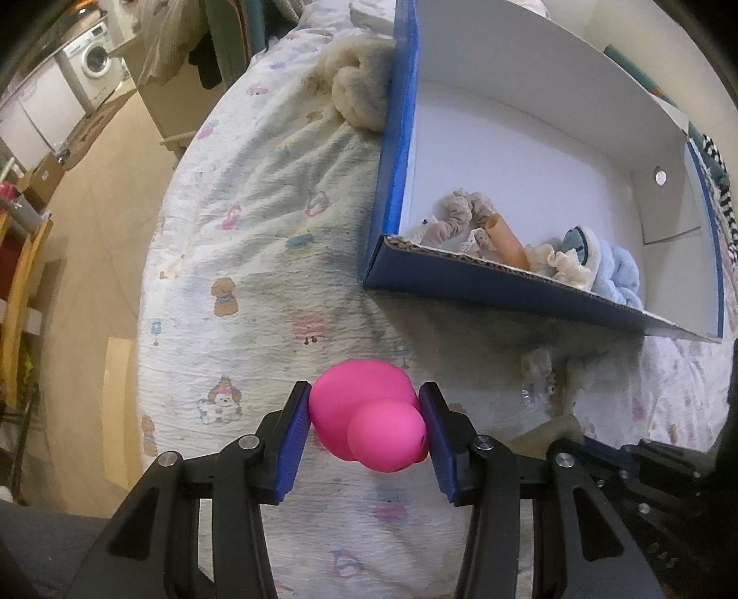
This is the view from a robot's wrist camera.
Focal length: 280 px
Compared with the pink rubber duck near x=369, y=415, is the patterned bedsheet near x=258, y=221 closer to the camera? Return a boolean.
false

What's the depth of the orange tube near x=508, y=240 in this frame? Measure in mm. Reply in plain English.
Relative to the camera, the orange tube near x=508, y=240 sits at a depth of 181 mm.

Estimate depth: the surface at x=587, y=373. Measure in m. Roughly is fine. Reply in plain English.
The surface at x=587, y=373 is at a depth of 0.17 m.

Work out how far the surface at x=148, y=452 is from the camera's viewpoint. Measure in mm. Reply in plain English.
From where the picture was taken, the surface at x=148, y=452 is about 130 mm away.

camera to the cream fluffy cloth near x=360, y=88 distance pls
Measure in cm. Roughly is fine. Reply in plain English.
Looking through the camera, the cream fluffy cloth near x=360, y=88 is about 19 cm away.

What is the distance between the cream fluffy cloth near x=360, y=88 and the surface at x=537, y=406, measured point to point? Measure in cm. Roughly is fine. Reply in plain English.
The 3D distance between the cream fluffy cloth near x=360, y=88 and the surface at x=537, y=406 comes to 29 cm.

